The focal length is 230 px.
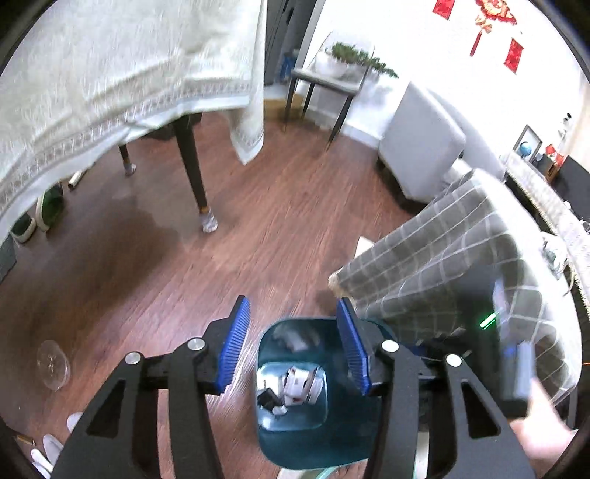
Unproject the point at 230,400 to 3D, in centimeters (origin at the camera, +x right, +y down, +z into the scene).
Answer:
(-14.9, 37.2, 43.0)

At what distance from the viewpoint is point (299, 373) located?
491 millimetres

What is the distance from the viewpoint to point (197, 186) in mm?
580

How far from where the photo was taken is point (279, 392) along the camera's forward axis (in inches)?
17.63

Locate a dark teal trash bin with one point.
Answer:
[354,439]

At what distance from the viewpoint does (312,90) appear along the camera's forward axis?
139.1cm

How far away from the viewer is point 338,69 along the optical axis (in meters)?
1.05

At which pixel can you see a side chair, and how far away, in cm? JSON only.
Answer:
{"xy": [325, 85], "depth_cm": 104.8}

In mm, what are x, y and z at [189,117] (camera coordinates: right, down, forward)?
(-239, -290, 423)

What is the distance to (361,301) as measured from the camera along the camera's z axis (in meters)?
0.50

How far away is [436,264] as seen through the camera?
272 millimetres

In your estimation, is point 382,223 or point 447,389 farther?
point 382,223

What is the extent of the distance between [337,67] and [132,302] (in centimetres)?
151.0

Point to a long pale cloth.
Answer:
(111, 74)

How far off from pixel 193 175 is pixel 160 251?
26.8cm

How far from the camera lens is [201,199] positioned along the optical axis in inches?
24.40

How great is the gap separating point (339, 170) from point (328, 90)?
795mm

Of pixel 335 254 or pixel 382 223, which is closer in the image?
pixel 335 254

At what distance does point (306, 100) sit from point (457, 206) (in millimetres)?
1573

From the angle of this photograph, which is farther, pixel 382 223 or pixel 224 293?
pixel 382 223
